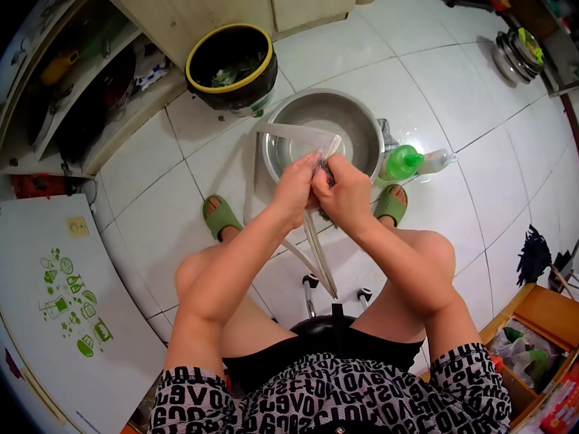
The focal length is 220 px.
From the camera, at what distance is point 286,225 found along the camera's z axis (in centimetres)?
32.0

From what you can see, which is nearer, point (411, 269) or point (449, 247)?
point (411, 269)

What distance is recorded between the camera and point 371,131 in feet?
2.18

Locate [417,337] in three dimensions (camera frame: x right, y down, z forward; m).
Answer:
(0.256, 0.249, 0.350)

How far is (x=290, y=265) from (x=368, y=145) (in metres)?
0.51

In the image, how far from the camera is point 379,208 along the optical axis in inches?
29.32

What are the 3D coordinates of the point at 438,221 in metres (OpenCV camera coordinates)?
(0.614, 0.021, 0.772)

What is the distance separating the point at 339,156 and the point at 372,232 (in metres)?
0.12

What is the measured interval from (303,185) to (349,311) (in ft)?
2.22

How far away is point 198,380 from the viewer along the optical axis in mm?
183

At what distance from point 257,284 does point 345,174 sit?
0.65 m

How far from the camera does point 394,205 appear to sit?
0.72 metres

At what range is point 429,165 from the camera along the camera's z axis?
579mm

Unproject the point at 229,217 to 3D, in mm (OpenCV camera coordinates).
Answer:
(-215, 2, 774)

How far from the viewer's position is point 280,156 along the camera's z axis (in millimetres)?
746

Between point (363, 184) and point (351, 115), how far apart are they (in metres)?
0.50

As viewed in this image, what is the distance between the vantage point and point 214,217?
777mm

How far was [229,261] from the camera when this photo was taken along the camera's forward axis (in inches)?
11.98

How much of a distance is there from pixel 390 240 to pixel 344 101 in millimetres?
523
